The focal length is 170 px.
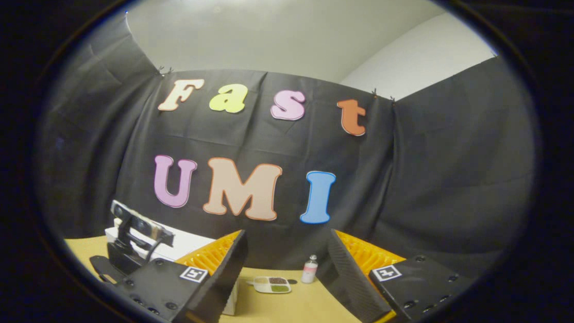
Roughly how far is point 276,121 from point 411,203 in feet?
2.866

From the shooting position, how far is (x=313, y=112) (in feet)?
3.128

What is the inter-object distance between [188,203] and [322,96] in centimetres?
108.1

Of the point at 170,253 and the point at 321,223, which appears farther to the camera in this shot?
the point at 321,223

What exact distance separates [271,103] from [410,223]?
1.063 m

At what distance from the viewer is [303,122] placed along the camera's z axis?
933 millimetres

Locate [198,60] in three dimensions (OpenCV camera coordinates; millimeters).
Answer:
(-1311, -1682, 1708)

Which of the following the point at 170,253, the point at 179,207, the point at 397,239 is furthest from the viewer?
the point at 179,207

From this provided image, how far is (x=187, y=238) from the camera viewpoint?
19.38 inches

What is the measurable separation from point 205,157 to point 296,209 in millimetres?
569

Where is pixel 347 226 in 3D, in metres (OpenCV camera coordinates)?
(0.332, 0.411, 0.805)

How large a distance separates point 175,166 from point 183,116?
0.356 metres

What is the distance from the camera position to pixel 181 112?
0.840 meters

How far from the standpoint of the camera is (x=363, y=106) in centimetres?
96.4

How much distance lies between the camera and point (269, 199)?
811mm

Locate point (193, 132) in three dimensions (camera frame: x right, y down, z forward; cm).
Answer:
(-53.7, -18.8, 82.5)

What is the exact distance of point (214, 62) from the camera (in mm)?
1834

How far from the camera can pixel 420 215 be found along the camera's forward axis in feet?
1.692

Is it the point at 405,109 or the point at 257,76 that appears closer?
the point at 405,109

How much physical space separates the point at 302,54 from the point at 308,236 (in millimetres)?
2266

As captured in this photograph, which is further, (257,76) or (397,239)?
(257,76)

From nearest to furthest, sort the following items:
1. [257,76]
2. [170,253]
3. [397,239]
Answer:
1. [170,253]
2. [397,239]
3. [257,76]

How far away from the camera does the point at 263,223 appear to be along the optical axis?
784 millimetres
